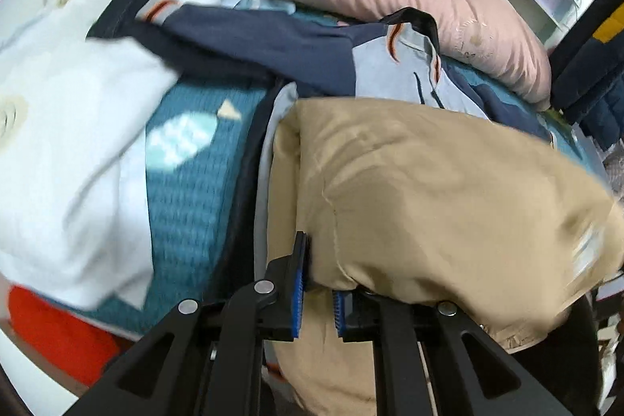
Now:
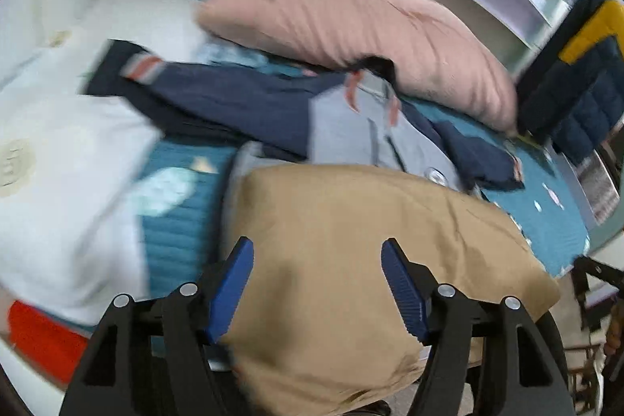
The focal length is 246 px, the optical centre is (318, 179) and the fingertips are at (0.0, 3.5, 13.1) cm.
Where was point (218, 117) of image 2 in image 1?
[248, 57]
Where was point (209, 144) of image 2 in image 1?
[235, 88]
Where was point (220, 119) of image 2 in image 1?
[250, 59]
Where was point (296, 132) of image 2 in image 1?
[336, 77]
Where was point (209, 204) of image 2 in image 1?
[235, 153]
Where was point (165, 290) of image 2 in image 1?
[177, 262]
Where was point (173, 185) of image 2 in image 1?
[191, 133]
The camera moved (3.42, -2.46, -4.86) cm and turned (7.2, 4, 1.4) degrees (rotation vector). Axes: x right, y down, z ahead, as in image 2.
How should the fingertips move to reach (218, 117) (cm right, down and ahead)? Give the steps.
Match in image 1: (248, 57)
Lens distortion: too large to triangulate
Estimated depth ≈ 31.5 cm
Right of the camera ≈ -14.0 cm
Down from the camera ≈ -8.6 cm
Offset = (right, down, depth) - fingertips = (-14.0, -8.6, 31.5) - (0.0, 3.5, 13.1) = (-14.0, -12.1, 18.4) cm
Between the fingers? no
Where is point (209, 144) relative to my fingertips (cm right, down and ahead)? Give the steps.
Match in image 1: (235, 88)
Lens distortion: too large to triangulate
Estimated depth ≈ 32.8 cm
Right of the camera ≈ -15.7 cm
Down from the camera ≈ -5.0 cm
Offset = (right, down, depth) - fingertips = (-15.7, -5.0, 32.8) - (0.0, 3.5, 13.1) = (-15.7, -8.5, 19.7) cm
Between the fingers? no
